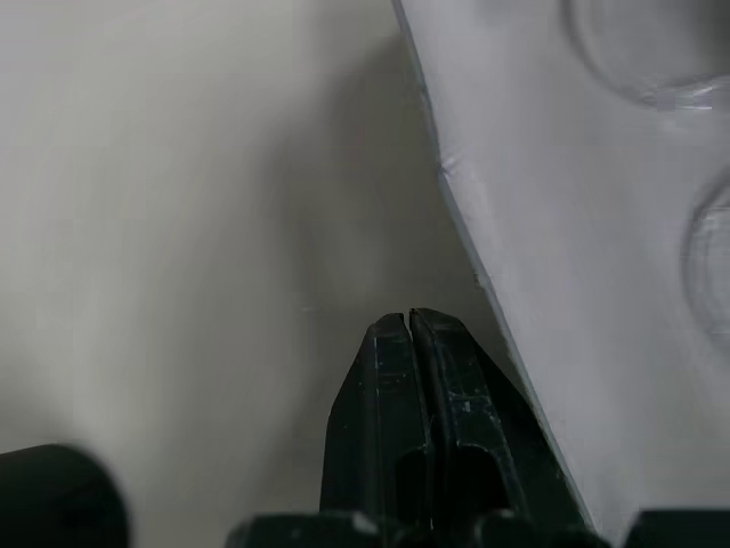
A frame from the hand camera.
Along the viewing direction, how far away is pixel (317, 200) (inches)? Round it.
Approx. 5 inches.
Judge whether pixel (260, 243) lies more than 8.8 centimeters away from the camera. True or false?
True.
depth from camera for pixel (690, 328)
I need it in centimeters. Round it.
Approx. 10 centimeters.
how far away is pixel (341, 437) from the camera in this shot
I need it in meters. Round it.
Approx. 0.06 meters.
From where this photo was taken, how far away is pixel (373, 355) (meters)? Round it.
Approx. 0.07 meters.
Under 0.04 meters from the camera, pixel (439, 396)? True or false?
False.
